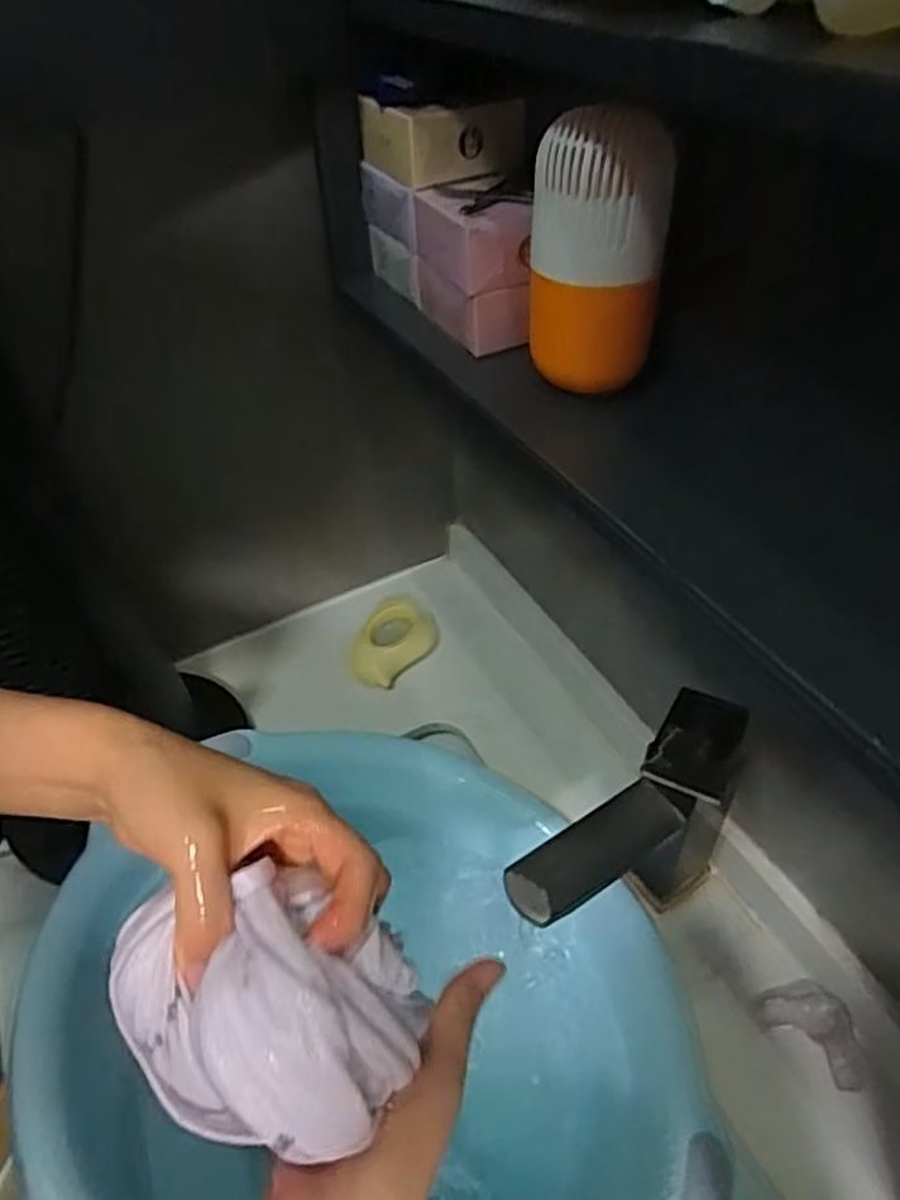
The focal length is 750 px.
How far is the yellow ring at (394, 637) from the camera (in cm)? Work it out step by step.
Edges: (356, 678), (426, 609)
True span: about 9.3 cm
Span in the image = sqrt((426 - 356)^2 + (678 - 609)^2) = 98 px
Depth = focal length * true span / span in the image = 750 * 9.3 / 98 = 71.2 cm
